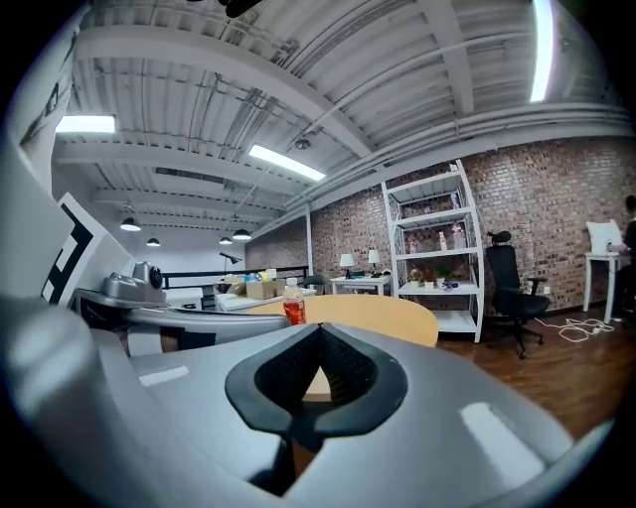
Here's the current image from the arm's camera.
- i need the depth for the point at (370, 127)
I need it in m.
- 1.85 m.
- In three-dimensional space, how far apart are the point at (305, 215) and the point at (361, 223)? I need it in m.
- 1.76 m.
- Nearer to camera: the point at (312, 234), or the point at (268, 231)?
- The point at (312, 234).
